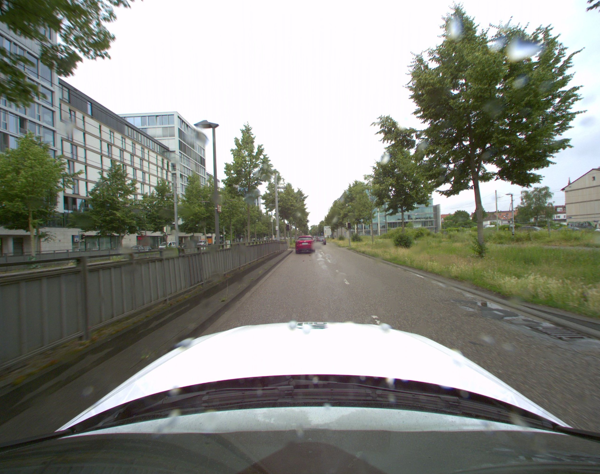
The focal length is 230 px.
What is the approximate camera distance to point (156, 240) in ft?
197

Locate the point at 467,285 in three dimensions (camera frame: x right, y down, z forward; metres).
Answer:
(4.92, 1.39, 6.60)

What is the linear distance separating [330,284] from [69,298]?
5.96 meters

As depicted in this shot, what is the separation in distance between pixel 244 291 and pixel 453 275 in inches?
269

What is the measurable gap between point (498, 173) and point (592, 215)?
61.7 metres

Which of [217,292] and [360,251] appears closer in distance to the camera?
[217,292]

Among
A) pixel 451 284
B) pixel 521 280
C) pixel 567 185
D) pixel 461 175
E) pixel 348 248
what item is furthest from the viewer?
pixel 567 185

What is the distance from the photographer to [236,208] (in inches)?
1582

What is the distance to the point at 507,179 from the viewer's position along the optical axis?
1075 centimetres

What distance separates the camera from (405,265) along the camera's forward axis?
10.6 metres

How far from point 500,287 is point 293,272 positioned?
681 centimetres

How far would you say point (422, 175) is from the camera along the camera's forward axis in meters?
11.8

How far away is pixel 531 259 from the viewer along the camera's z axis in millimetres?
9634

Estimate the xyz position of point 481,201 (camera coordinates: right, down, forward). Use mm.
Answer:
(9070, -1761, 11207)

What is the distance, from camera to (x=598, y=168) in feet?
147

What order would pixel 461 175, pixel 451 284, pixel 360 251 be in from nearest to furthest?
pixel 451 284 → pixel 461 175 → pixel 360 251

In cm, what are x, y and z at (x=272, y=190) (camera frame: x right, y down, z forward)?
(-355, -607, 3005)

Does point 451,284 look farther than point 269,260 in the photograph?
No

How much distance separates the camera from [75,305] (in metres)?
2.55

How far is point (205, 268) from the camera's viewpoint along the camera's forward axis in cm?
566

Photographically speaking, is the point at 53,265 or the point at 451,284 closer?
the point at 451,284

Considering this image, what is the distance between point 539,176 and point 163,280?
15.7 m

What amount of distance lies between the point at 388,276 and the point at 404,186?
593 inches
